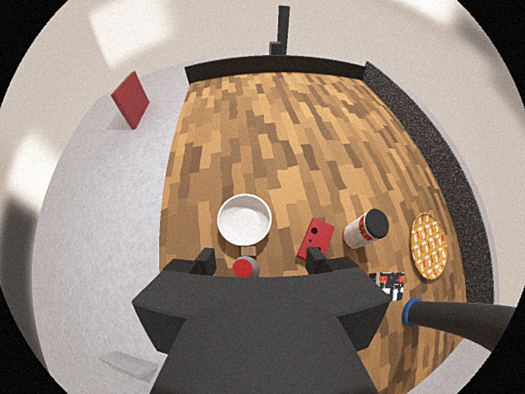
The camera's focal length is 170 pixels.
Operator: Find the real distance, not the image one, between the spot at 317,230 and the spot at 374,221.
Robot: ~14.1 centimetres
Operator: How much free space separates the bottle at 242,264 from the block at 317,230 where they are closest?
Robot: ~9.0 centimetres
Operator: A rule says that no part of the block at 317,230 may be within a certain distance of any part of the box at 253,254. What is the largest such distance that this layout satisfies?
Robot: ~9.3 centimetres
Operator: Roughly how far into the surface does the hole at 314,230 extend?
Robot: ~1.6 centimetres
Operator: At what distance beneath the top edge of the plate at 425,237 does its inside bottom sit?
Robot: ~1.6 centimetres
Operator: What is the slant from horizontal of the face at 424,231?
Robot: ~0°
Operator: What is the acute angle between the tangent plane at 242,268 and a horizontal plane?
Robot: ~0°
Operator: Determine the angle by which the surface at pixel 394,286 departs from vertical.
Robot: ~90°
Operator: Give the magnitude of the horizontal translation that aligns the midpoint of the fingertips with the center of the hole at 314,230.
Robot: ~15.1 centimetres
